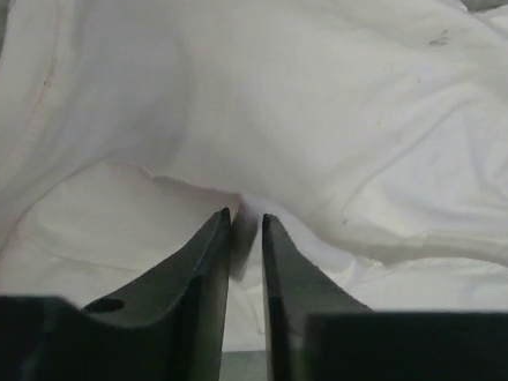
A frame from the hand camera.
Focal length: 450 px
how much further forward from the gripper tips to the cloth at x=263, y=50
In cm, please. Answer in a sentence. Projected onto the approach axis, the distance from the fingertips to the cloth at x=263, y=50 comes to 15.5 cm.
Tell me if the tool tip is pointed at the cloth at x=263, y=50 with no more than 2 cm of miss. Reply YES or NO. NO
